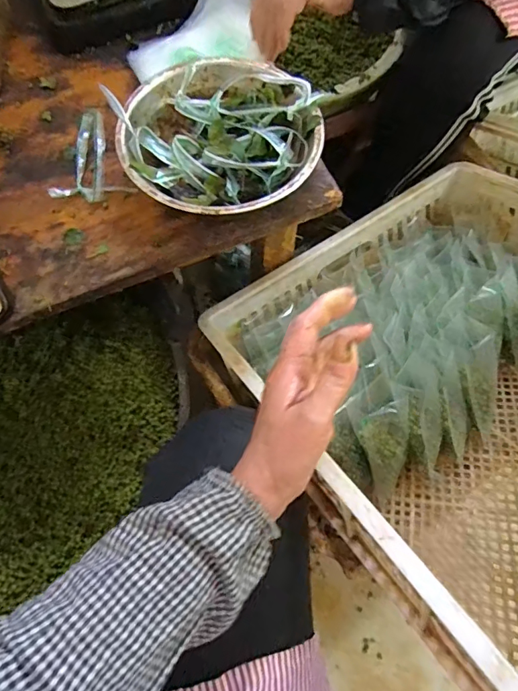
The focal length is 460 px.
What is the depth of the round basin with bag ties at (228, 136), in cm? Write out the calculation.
Edge pixels: (115, 136), (324, 136)
Physical size ≈ 20.5 cm
Size in the image = 324 − 115 = 209 px
Depth = focal length × physical size ÷ size in the image = 460 × 20.5 ÷ 209 = 45.1 cm
